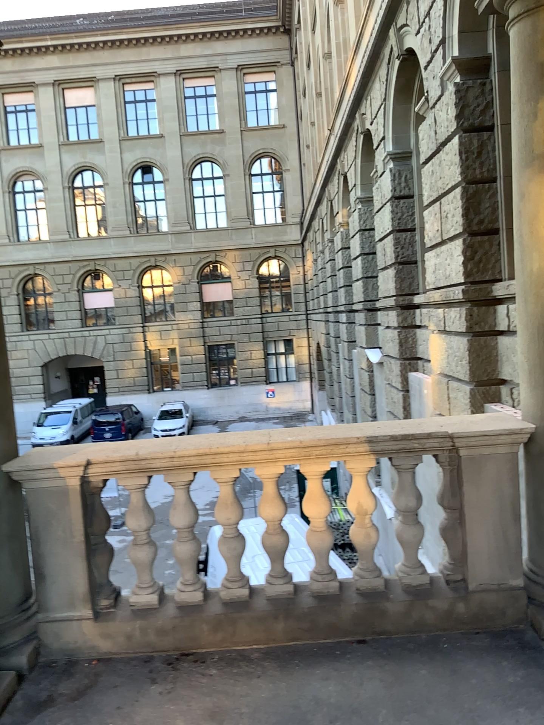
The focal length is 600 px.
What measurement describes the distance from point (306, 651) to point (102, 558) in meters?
1.10

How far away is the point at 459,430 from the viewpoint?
2838mm

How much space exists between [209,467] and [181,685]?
0.96 m

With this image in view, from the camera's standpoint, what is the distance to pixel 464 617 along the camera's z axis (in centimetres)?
291

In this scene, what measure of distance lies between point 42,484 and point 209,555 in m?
0.89

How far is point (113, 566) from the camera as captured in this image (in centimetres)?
303

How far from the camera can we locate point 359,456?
2936 millimetres

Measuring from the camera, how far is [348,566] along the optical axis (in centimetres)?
298

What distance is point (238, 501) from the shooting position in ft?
9.75

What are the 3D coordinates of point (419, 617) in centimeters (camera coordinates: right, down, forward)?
(72, 128, 292)

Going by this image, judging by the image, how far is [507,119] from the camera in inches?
118

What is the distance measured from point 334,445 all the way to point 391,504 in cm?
42

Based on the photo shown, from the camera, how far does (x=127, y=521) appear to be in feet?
9.90

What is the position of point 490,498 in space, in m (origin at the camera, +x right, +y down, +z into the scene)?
(1.06, 0.69, 2.89)

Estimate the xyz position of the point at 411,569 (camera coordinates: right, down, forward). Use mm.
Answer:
(698, 1069, 2990)

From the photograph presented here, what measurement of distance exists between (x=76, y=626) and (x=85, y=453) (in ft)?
2.77

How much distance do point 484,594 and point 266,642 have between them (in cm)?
108

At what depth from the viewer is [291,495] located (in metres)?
2.97
